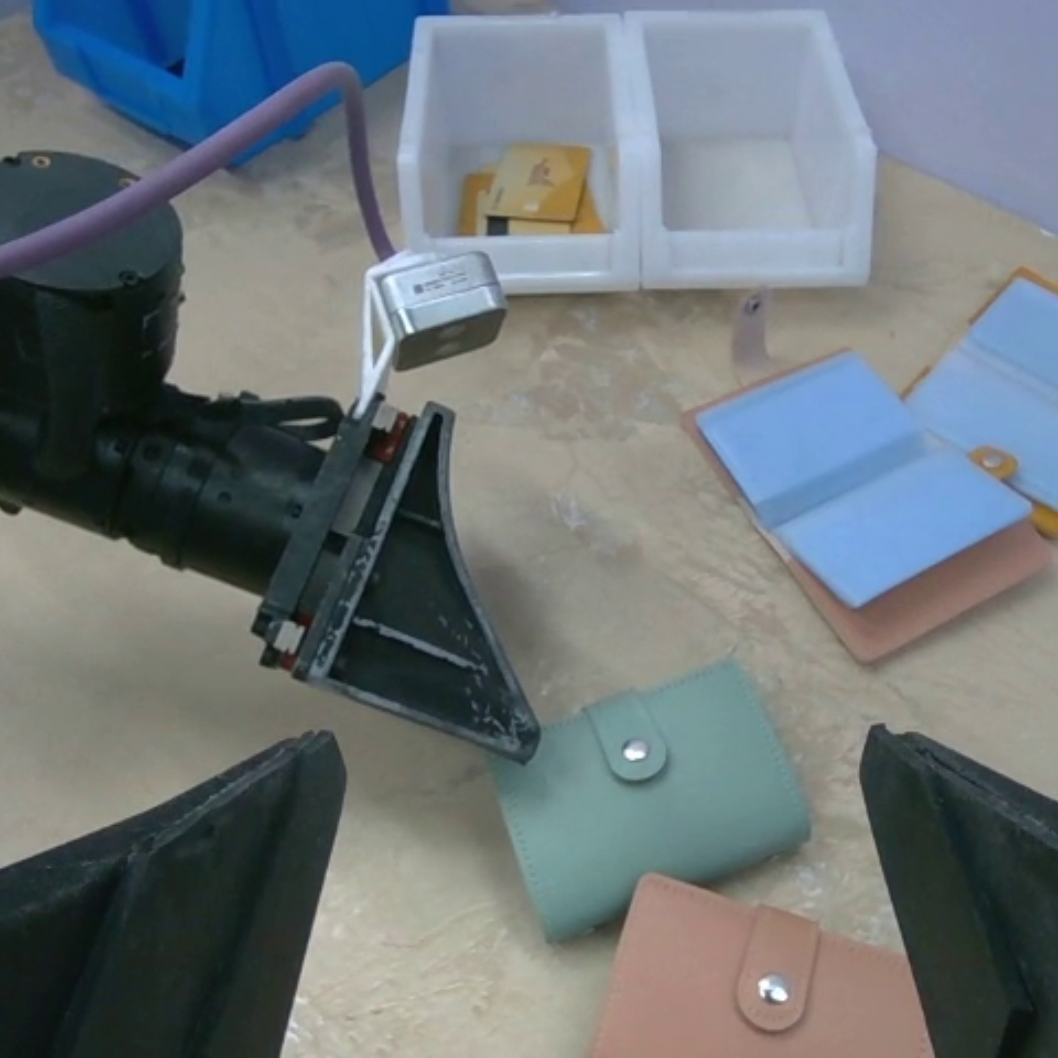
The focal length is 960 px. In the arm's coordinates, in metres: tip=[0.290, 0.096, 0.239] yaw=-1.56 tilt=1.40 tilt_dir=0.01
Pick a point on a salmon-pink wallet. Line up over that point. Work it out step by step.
Salmon-pink wallet: pixel (739, 986)
Spot straight below the gripper: (600, 1053)
Gap right in the picture ≈ 0.045 m
Gap up in the picture ≈ 0.014 m
Picture right, in the arm's axes = (cos(yaw), sin(yaw)) = (cos(-1.56), sin(-1.56)) = (0.011, -1.000)
Picture up, in the arm's axes = (-sin(yaw), cos(yaw)) = (1.000, 0.011)
Move = gap right × picture right + gap up × picture up = 0.045 × (0.011, -1.000) + 0.014 × (1.000, 0.011) = (0.014, -0.045) m
Target = tip + move = (0.290, 0.096) + (0.014, -0.045) = (0.304, 0.051) m
Distance to move = √(0.014² + (-0.045)²) = 0.047 m
Lined up already (within 0.02 m)? 0.047 ≥ 0.02, so no
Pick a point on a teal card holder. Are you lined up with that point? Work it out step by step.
Teal card holder: pixel (655, 792)
Spot straight below the gripper: (600, 1053)
Gap right in the picture ≈ 0.021 m
Gap up in the picture ≈ 0.079 m
Picture right, in the arm's axes = (cos(yaw), sin(yaw)) = (cos(-1.56), sin(-1.56)) = (0.011, -1.000)
Picture up, in the arm's axes = (-sin(yaw), cos(yaw)) = (1.000, 0.011)
Move = gap right × picture right + gap up × picture up = 0.021 × (0.011, -1.000) + 0.079 × (1.000, 0.011) = (0.079, -0.020) m
Target = tip + move = (0.290, 0.096) + (0.079, -0.020) = (0.369, 0.076) m
Distance to move = √(0.079² + (-0.020)²) = 0.081 m
Lined up (within 0.02 m)? 0.081 ≥ 0.02, so no
